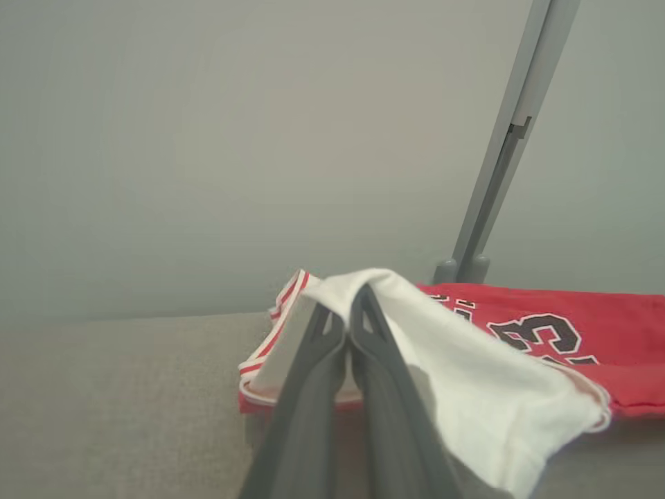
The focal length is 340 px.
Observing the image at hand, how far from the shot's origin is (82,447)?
0.615 ft

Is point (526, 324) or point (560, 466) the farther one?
point (526, 324)

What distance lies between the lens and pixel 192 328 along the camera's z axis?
0.280 meters

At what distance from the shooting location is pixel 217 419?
0.684 feet

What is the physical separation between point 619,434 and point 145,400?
0.318 m

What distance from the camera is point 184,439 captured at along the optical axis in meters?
0.196

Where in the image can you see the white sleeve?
[499,388]

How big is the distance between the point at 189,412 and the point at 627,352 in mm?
334

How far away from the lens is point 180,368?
0.794 ft

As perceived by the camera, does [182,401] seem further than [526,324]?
No

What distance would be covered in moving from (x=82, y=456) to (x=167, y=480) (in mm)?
53

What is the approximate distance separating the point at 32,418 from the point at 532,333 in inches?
14.08

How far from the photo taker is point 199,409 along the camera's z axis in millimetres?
214

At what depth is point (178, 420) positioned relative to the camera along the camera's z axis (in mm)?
206

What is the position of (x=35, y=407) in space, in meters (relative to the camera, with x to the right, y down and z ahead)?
(-0.185, 0.098, 0.208)

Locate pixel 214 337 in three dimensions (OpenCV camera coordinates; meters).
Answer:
(-0.094, 0.070, 0.273)

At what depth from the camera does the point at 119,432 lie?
197 mm

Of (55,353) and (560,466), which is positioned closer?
(560,466)
